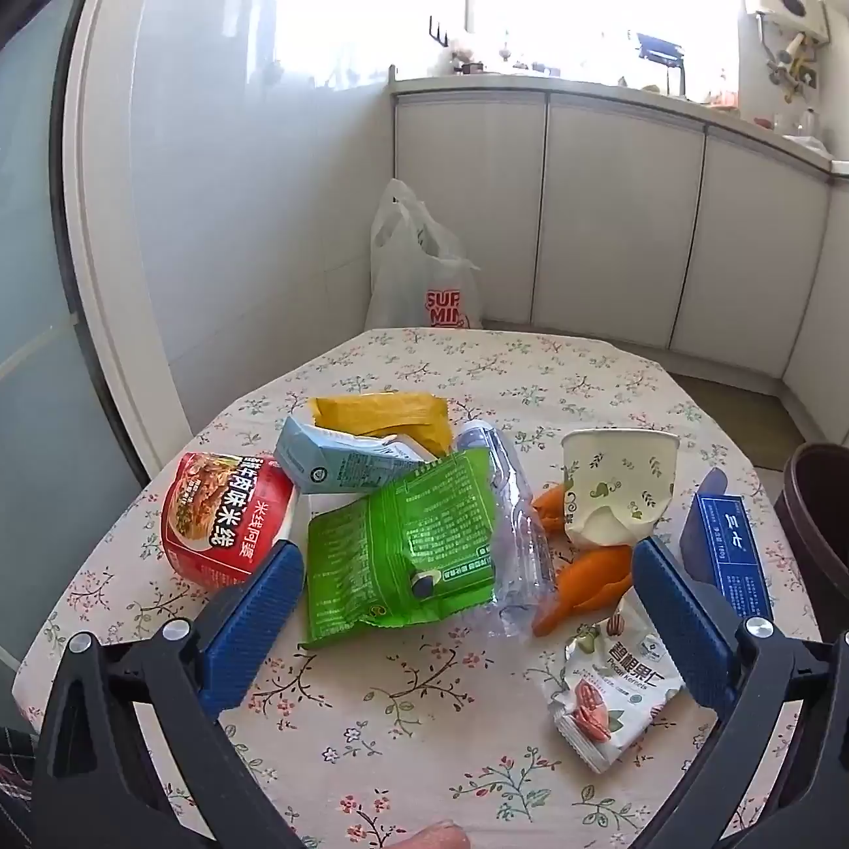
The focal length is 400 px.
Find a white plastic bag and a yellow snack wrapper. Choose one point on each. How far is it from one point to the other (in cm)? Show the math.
White plastic bag: at (422, 281), depth: about 87.7 cm
Yellow snack wrapper: at (375, 414), depth: about 34.9 cm
Gap across the image: about 33.2 cm
Depth gap = 87.7 - 34.9 = 52.8 cm
Straight-line distance = sqrt(gap across the image^2 + depth gap^2) = sqrt(33.2^2 + 52.8^2) = 62.4 cm
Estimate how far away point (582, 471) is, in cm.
27.5
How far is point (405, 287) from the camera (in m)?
0.881
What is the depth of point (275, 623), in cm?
8.6
